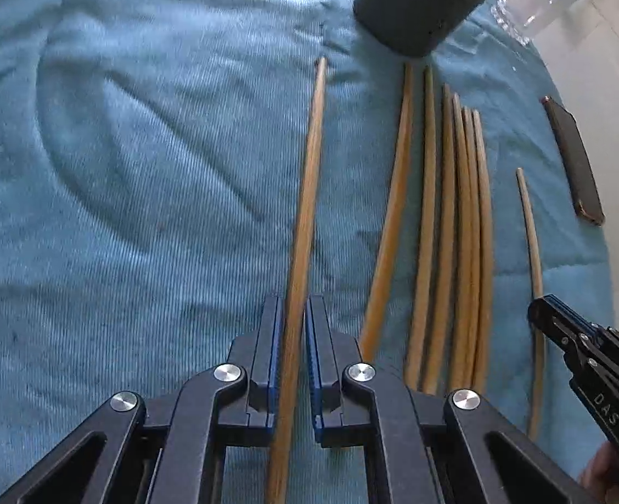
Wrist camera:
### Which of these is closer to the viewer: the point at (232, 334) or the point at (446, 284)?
The point at (232, 334).

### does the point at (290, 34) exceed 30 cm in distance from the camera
Nope.

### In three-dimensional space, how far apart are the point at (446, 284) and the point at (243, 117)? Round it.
13 cm.

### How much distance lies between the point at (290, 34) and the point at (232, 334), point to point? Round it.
17 cm.

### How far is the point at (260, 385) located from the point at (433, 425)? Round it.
4 cm.

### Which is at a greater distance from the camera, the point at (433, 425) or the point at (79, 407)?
The point at (79, 407).

